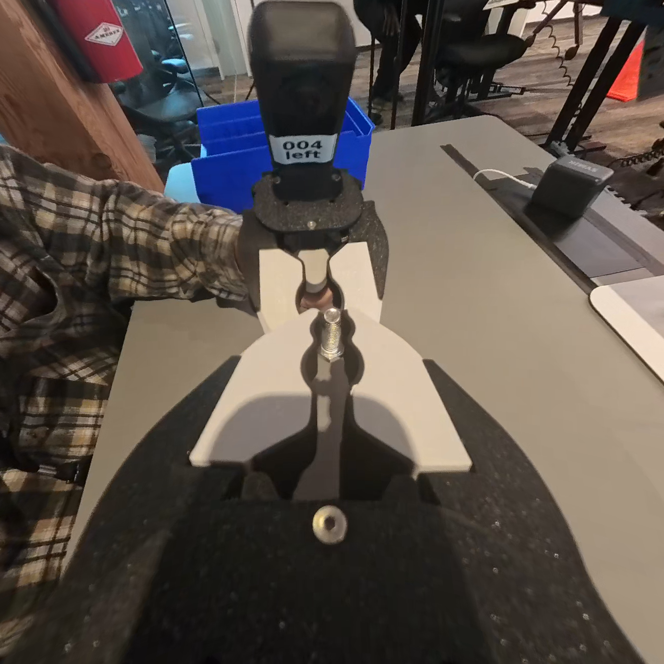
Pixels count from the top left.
- the point at column 543, row 3 depth: 376cm.
- depth at the point at column 527, row 205: 46cm.
- the point at column 100, row 486 distance from viewpoint: 26cm.
- the point at column 137, row 189 camera range: 34cm.
- the point at column 308, row 375/the point at column 553, row 234 closer to camera: The point at column 308, row 375.
- estimated 3D distance, the point at column 158, row 190 to the point at column 100, row 486: 76cm.
- spatial distance the point at column 308, row 375 to the point at column 527, row 205: 53cm.
- the point at column 158, row 190 camera depth: 75cm.
